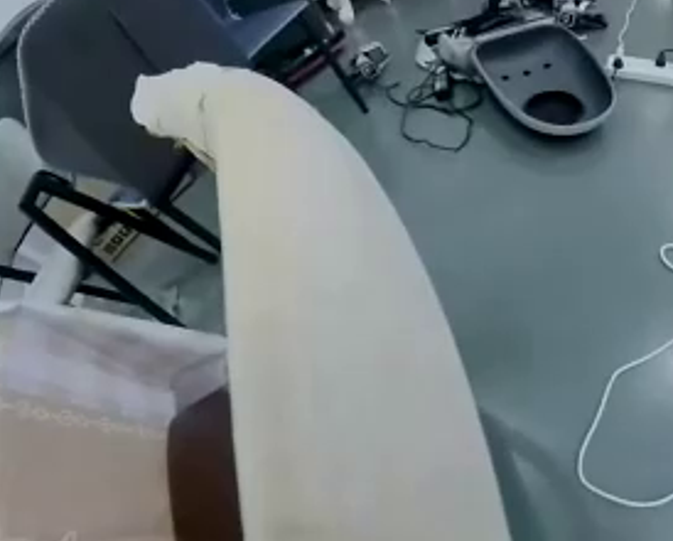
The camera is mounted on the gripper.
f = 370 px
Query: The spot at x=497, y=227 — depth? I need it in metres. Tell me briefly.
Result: The distance from the camera to the spot at x=497, y=227 is 0.847 m.
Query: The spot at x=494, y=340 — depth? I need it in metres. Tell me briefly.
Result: The distance from the camera to the spot at x=494, y=340 is 0.702 m.
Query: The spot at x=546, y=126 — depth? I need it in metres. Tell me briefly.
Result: The distance from the camera to the spot at x=546, y=126 is 0.852 m.
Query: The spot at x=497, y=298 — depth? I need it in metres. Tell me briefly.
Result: The distance from the camera to the spot at x=497, y=298 is 0.749 m.
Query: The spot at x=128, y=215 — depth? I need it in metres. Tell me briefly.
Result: The distance from the camera to the spot at x=128, y=215 is 1.079 m.
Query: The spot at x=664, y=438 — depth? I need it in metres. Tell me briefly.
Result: The distance from the camera to the spot at x=664, y=438 is 0.429 m.
